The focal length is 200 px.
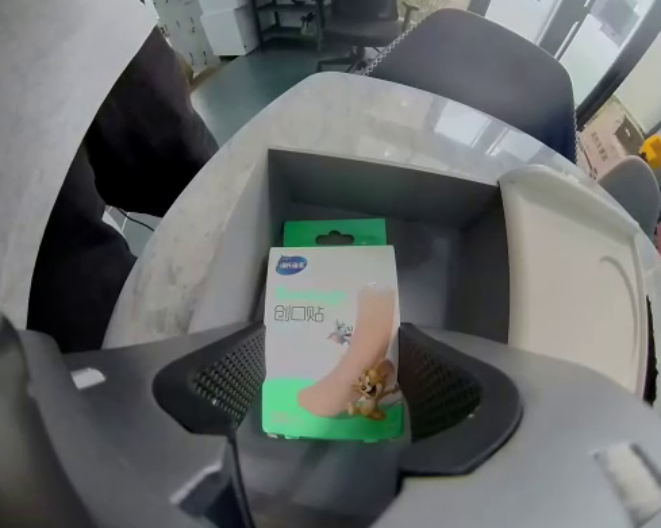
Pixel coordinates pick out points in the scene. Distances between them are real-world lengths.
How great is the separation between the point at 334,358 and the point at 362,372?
1.7cm

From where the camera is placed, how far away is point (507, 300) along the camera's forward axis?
3.00 inches

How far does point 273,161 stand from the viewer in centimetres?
10.2

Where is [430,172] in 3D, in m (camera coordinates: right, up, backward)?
(0.052, 0.045, -0.091)

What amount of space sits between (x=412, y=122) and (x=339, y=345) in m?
0.21

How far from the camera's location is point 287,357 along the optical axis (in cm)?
10.1

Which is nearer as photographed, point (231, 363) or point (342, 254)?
point (231, 363)

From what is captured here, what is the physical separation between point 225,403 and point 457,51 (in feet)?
1.45

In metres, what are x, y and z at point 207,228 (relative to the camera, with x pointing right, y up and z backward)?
(-0.094, 0.024, -0.141)

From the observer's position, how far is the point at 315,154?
0.309 feet

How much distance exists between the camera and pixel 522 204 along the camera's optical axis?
72 millimetres

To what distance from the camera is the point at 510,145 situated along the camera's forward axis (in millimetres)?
166

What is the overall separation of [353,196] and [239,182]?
9.6 cm

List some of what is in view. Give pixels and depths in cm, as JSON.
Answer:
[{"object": "small package", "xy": [333, 340], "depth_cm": 10.7}]

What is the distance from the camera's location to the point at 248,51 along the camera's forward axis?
1.29 m

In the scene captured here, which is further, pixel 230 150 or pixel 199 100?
pixel 199 100

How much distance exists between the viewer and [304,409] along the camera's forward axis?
96mm

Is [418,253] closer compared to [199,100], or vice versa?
[418,253]
